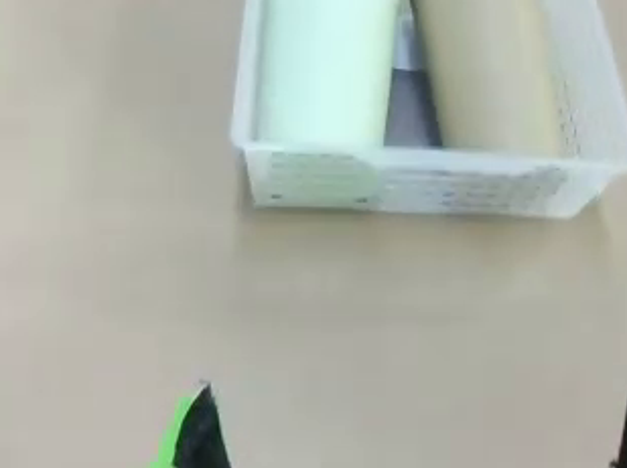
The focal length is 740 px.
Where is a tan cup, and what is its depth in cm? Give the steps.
Location: (490, 39)
Edge pixels: (423, 56), (545, 36)
Apparent size = √((545 - 423)² + (56 - 36)²) = 124 px
Physical size ≈ 7.2 cm
Depth = focal length × physical size / apparent size = 740 × 7.2 / 124 = 43.0 cm
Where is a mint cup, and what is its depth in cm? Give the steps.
Location: (327, 29)
Edge pixels: (264, 20), (393, 36)
Apparent size = √((393 - 264)² + (36 - 20)²) = 130 px
Physical size ≈ 7.3 cm
Depth = focal length × physical size / apparent size = 740 × 7.3 / 130 = 41.6 cm
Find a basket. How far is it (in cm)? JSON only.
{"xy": [419, 177], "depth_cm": 38.3}
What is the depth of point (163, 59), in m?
0.460
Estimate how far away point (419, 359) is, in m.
0.374
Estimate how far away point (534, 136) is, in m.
0.396
